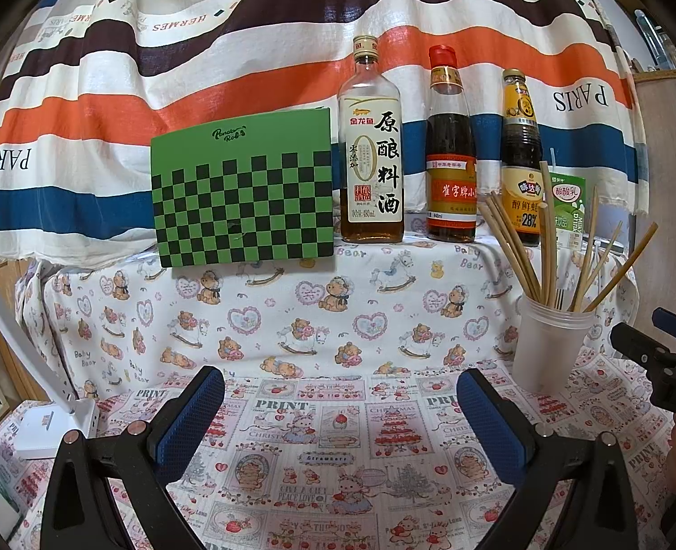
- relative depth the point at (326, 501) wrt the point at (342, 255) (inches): -4.7
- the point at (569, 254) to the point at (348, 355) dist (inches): 12.8
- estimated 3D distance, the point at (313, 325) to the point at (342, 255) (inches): 3.1
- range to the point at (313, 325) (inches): 11.0
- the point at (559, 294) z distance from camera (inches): 10.0
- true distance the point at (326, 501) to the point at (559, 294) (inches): 12.9
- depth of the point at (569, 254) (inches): 10.9
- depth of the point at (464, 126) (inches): 10.4
